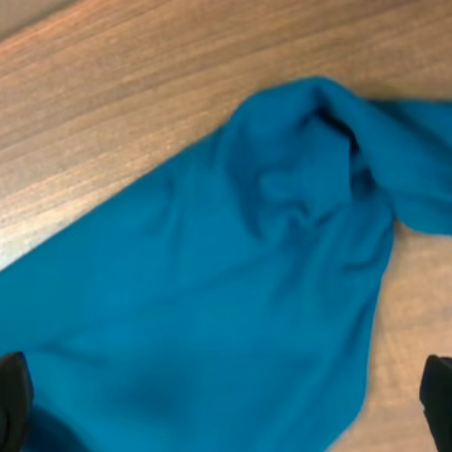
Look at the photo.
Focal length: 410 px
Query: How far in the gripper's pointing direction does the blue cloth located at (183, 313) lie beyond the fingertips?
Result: roughly 173 mm
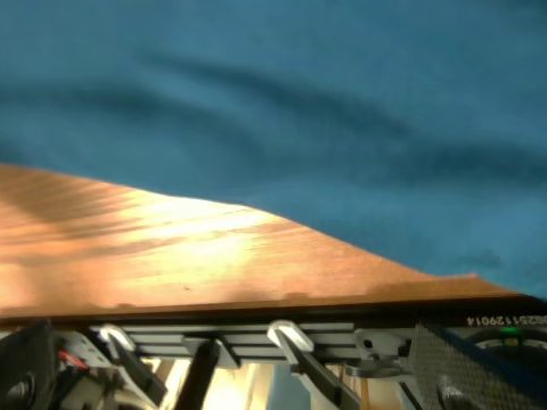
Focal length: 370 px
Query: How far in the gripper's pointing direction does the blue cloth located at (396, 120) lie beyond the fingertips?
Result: roughly 127 mm
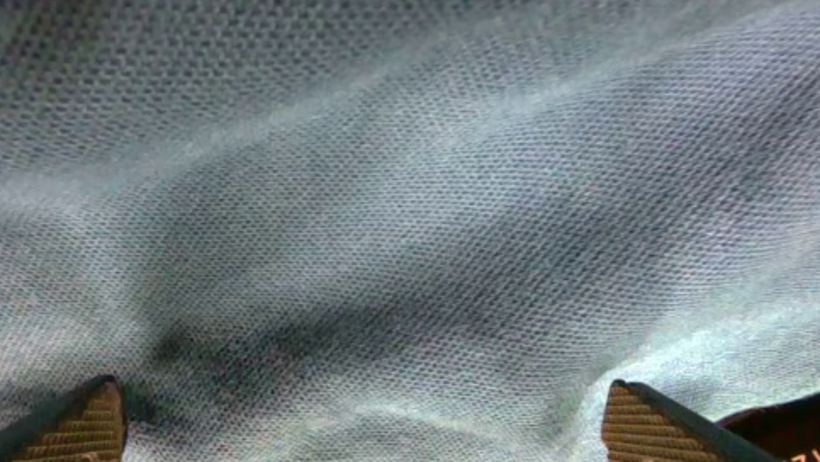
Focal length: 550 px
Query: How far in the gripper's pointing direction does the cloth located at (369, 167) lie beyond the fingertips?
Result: roughly 5 mm
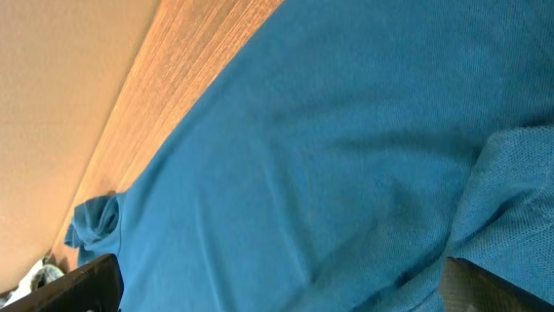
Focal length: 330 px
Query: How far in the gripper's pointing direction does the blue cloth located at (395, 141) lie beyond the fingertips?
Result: roughly 116 mm
